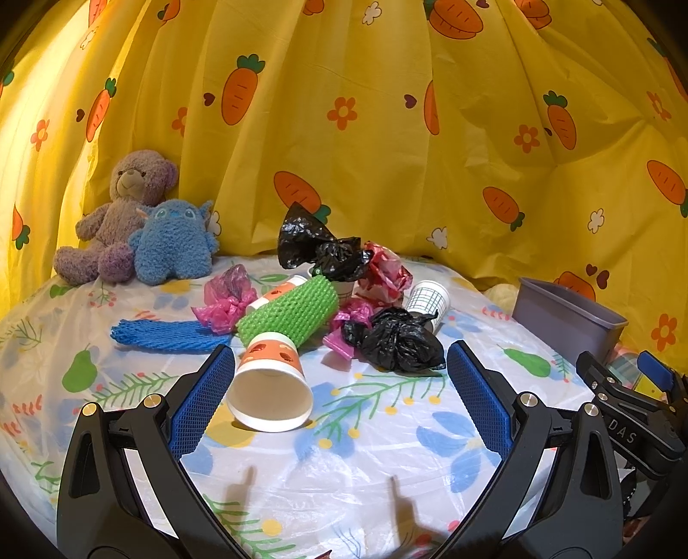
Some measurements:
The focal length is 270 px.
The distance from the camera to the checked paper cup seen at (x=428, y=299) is 14 inches.
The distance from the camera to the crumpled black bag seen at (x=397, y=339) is 11 inches.
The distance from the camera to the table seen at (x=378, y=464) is 7 inches.
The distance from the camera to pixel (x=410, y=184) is 21 inches.
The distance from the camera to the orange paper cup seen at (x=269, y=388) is 7 inches.
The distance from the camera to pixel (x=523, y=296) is 16 inches.
